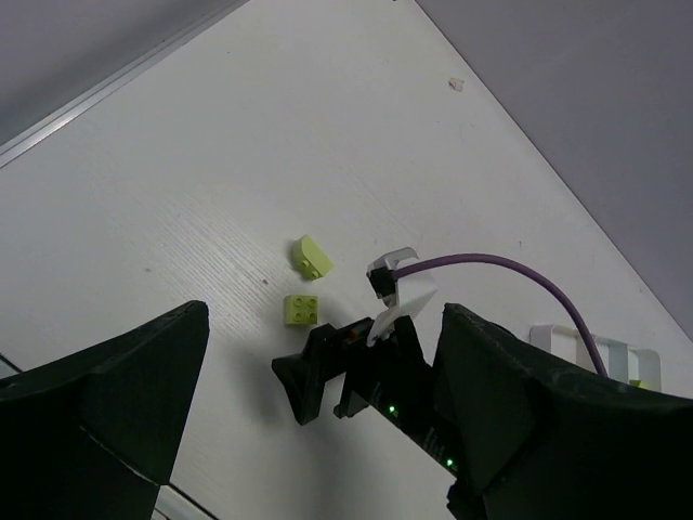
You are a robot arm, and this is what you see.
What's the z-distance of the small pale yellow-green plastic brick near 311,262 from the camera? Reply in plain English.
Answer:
From where the picture was taken, the small pale yellow-green plastic brick near 311,262 is about 46.6 cm away.
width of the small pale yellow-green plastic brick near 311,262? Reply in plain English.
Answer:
The small pale yellow-green plastic brick near 311,262 has a width of 4.8 cm.
